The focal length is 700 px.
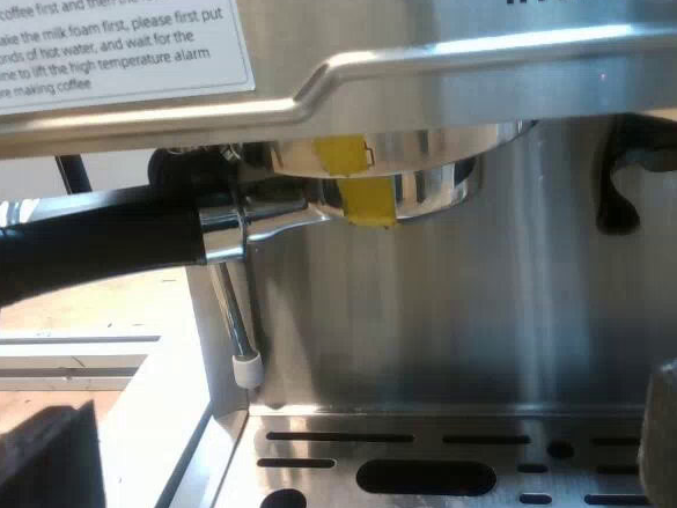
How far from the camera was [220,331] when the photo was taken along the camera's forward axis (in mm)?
320

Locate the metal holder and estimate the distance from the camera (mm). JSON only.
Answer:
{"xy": [412, 191], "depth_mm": 204}

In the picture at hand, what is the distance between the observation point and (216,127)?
0.500ft

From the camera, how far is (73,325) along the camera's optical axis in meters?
0.540

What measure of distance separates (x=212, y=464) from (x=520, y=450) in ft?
0.434

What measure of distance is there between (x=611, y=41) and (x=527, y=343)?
0.183 m

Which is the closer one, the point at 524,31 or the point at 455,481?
the point at 524,31

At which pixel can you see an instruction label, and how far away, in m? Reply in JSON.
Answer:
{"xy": [107, 43], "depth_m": 0.148}

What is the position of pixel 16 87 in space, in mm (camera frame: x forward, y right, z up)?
(156, -69, 36)

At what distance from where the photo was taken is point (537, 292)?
283 mm

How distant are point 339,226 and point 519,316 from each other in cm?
8.3

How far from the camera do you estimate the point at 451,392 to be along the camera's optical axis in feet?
1.021

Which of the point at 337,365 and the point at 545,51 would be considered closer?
the point at 545,51

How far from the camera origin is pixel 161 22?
5.66 inches

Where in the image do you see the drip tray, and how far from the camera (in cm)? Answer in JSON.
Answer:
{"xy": [441, 483], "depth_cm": 28.1}

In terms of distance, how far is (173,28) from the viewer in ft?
0.473

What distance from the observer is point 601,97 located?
13.7cm

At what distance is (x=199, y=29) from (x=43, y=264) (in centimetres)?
8.5

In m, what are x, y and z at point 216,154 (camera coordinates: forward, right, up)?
(0.264, -0.045, 0.037)
